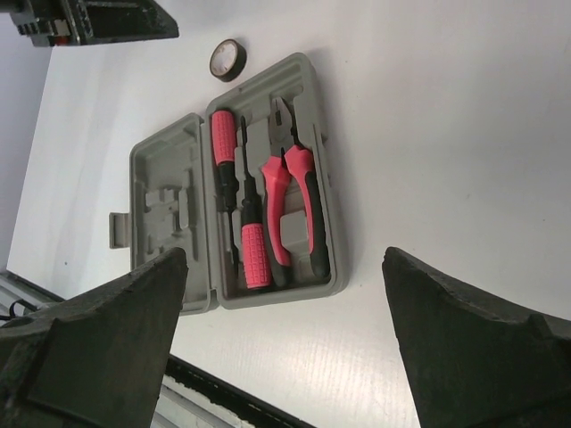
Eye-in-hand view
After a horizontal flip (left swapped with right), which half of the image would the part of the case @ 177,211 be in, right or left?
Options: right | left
right
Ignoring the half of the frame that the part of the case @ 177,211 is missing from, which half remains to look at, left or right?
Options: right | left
left
